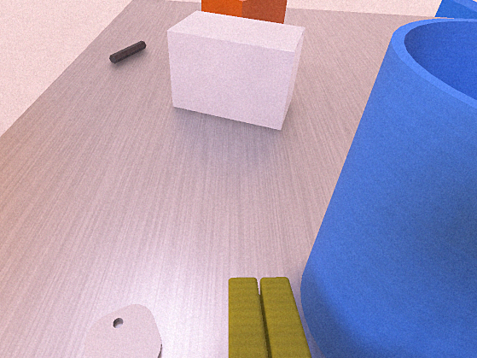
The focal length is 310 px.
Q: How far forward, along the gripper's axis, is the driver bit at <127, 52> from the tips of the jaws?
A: 25.6 centimetres or so.
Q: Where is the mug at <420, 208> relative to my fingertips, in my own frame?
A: It's 3.2 centimetres to the right, 4.5 centimetres up and 2.7 centimetres back.
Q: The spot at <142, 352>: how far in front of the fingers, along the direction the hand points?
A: Something like 0.7 centimetres.
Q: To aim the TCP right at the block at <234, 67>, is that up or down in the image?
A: It has to go up to point at the block at <234, 67>.
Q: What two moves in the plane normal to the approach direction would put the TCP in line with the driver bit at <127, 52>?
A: 11.4 centimetres to the left and 9.3 centimetres up should do it.
